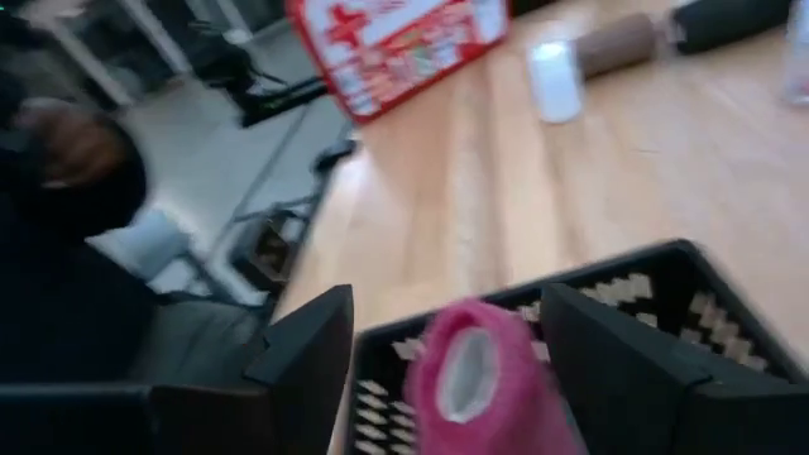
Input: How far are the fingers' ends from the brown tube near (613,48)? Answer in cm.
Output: Estimated at 36 cm.
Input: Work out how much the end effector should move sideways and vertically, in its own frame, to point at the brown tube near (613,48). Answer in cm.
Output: It's 17 cm right and 8 cm up.
